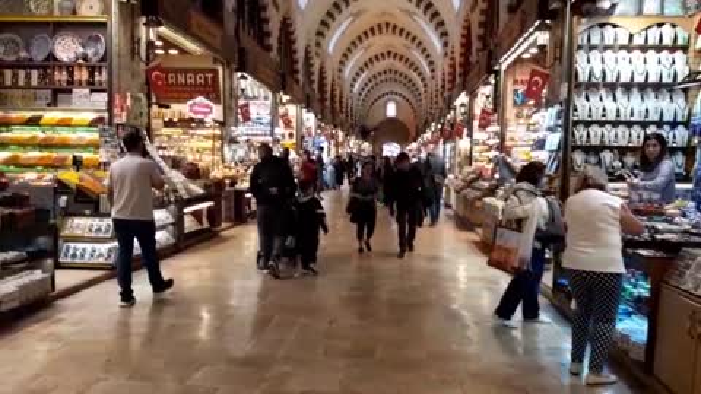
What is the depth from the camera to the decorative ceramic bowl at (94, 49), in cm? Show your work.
Edge pixels: (94, 32), (94, 62)
Physical size parallel to the image plane ≈ 37.1 cm
Apparent size = 62 - 32 = 30 px
Focal length ≈ 690 px
Distance from the camera = focal length * physical size / apparent size = 690 * 37.1 / 30 = 853.3 cm
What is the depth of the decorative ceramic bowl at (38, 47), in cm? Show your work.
Edge pixels: (40, 33), (40, 61)
Physical size parallel to the image plane ≈ 35.1 cm
Apparent size = 61 - 33 = 28 px
Distance from the camera = focal length * physical size / apparent size = 690 * 35.1 / 28 = 865.0 cm
